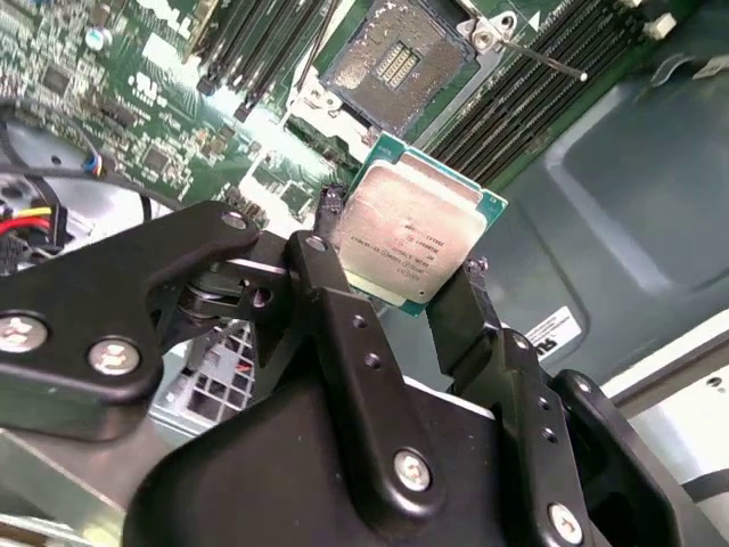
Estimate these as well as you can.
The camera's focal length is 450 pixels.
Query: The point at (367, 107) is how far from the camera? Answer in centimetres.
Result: About 23cm.
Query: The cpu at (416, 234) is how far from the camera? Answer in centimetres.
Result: About 15cm.
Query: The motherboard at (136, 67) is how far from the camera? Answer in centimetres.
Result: About 22cm.
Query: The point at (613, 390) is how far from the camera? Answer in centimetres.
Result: About 13cm.
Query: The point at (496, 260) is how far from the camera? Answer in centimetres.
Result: About 23cm.
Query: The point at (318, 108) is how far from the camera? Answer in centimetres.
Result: About 23cm.
